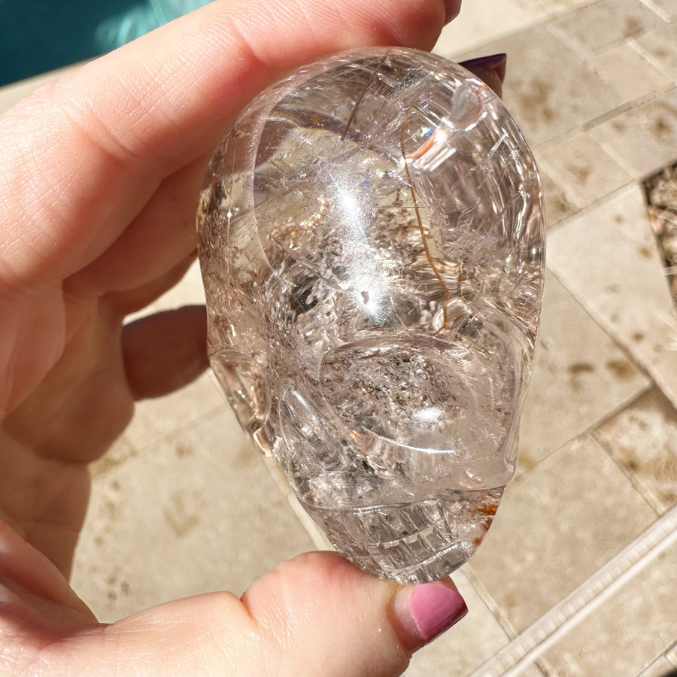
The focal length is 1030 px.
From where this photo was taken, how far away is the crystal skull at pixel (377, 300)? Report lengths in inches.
Approximately 5.0 inches
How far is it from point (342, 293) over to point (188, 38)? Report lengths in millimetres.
Approximately 48 millimetres
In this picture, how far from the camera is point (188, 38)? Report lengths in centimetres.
Approximately 14.8 centimetres
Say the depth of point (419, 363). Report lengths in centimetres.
Approximately 13.1 centimetres
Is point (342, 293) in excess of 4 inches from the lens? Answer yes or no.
Yes
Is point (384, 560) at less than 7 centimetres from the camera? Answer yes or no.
No
